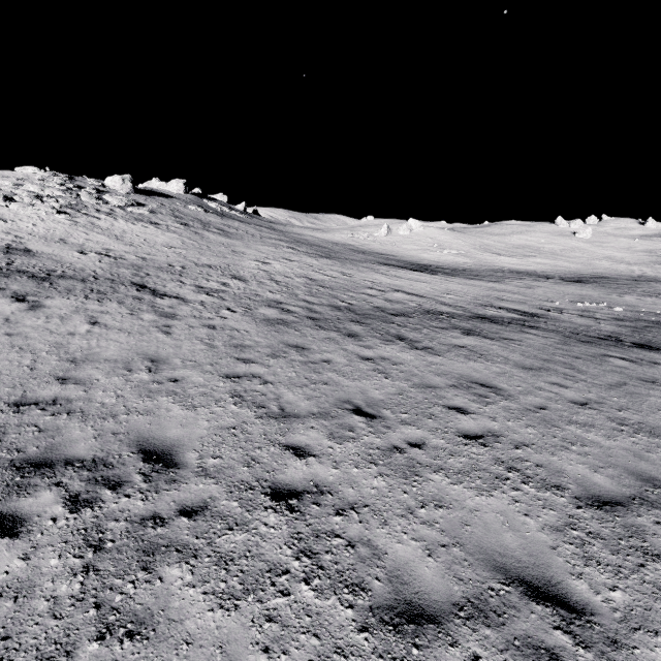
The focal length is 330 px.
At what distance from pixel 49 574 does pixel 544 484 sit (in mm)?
7215

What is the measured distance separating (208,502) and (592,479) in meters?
6.65

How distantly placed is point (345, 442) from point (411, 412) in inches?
79.4

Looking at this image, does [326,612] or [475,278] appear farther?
[475,278]

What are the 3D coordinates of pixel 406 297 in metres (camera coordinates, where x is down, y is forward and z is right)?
(-1.91, 19.38, 4.45)

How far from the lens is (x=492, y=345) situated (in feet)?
41.6

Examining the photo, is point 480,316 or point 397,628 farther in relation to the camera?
point 480,316

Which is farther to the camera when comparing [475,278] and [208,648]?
[475,278]

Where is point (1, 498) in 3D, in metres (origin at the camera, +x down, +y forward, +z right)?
(2.33, 4.59, -4.57)

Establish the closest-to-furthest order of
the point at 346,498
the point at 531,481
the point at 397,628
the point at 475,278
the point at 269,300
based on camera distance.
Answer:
1. the point at 397,628
2. the point at 346,498
3. the point at 531,481
4. the point at 269,300
5. the point at 475,278

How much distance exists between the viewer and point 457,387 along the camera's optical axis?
29.6 feet

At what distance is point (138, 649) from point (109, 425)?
4.11 m

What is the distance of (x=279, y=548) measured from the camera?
14.0ft

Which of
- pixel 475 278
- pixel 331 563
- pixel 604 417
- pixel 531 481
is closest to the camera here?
pixel 331 563

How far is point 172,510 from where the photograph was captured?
183 inches

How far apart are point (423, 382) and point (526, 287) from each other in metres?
26.3

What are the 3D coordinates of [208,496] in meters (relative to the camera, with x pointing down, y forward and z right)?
(2.48, 4.94, -1.83)

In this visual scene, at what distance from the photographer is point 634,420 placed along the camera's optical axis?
816 centimetres

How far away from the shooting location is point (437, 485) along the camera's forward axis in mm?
5535

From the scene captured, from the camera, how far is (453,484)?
559cm

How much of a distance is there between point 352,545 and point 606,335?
17.3 meters

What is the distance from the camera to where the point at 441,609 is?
147 inches

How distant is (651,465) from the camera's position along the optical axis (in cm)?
655
